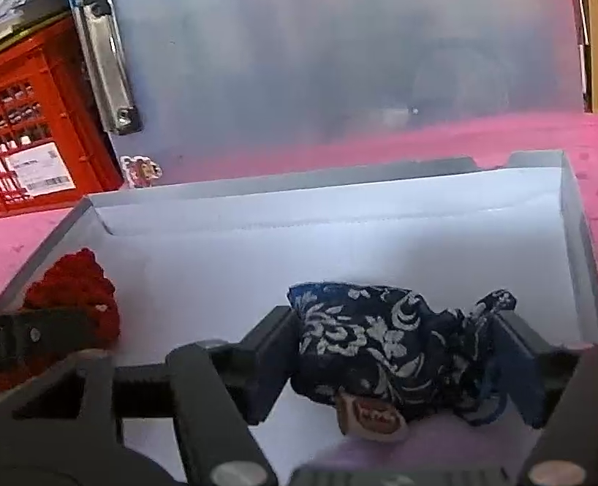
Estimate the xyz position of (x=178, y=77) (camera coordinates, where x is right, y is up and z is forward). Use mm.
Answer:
(-84, 110, 353)

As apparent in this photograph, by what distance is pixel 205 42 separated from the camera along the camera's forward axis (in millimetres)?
339

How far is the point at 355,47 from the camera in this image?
32.5 centimetres

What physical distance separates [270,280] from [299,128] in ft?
0.420

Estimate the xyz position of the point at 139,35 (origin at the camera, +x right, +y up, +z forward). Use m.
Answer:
(-0.113, 0.136, 0.341)

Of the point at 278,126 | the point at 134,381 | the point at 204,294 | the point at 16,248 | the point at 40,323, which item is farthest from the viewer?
the point at 16,248

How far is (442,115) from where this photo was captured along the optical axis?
33.3 centimetres

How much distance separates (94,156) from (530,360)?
0.395 metres

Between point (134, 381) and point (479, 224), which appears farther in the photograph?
point (479, 224)

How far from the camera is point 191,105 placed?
36.1 centimetres

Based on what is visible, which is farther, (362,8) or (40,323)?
(362,8)

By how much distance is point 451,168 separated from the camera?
0.269 metres

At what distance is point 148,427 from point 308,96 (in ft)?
0.760

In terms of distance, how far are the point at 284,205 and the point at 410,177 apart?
72 millimetres

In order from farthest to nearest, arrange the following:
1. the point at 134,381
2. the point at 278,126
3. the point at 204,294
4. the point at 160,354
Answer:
the point at 278,126 > the point at 204,294 > the point at 160,354 > the point at 134,381

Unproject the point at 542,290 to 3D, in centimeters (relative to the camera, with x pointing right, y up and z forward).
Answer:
(10.3, -2.2, 21.5)

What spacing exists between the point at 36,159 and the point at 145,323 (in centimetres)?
23.1

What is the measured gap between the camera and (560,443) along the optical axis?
0.062m

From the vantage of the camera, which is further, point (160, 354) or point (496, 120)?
point (496, 120)

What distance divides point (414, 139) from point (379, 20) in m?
0.079

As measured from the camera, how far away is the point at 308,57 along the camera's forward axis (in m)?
0.335

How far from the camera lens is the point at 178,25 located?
0.336 m

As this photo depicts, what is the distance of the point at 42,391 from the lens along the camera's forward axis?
82mm
